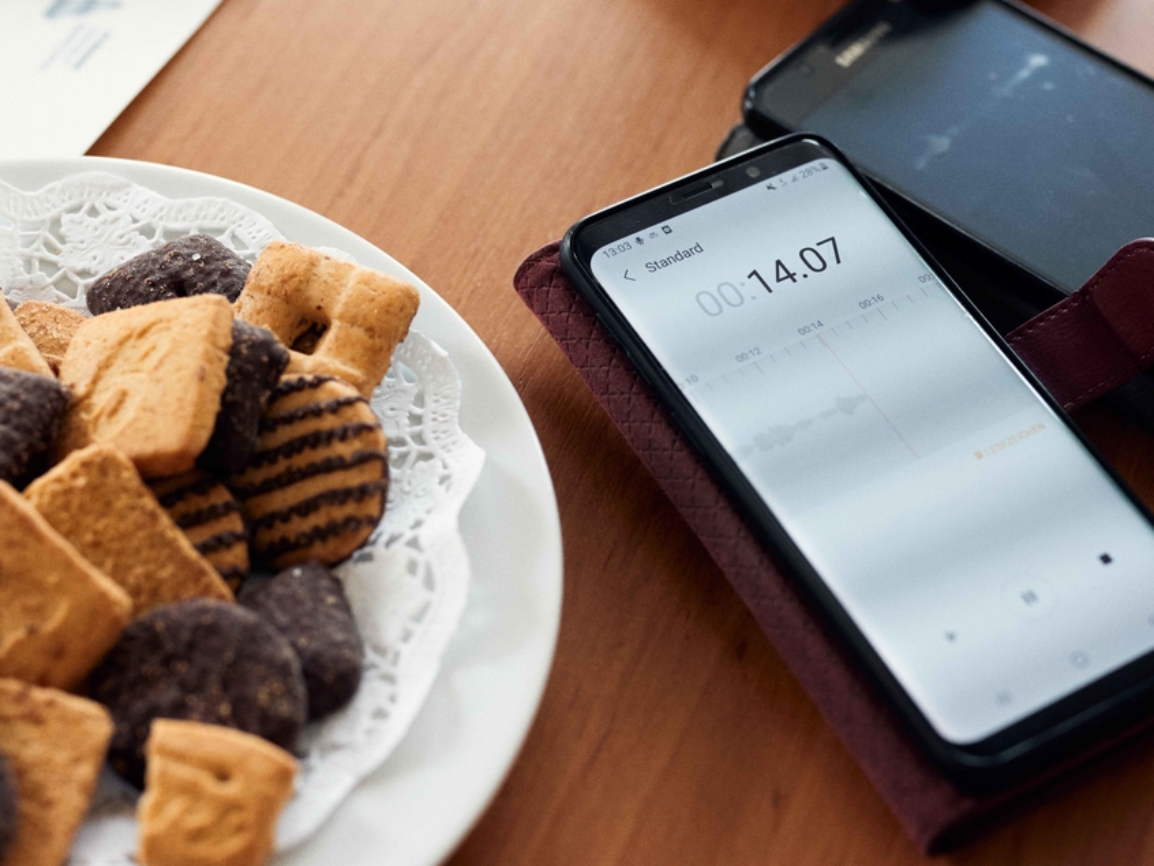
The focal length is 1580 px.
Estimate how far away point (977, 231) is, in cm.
34.8
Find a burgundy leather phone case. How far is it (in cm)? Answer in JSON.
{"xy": [798, 636], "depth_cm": 28.6}
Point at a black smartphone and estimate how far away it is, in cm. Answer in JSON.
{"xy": [899, 463], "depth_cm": 30.1}
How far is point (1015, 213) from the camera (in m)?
0.35
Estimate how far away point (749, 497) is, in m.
0.29
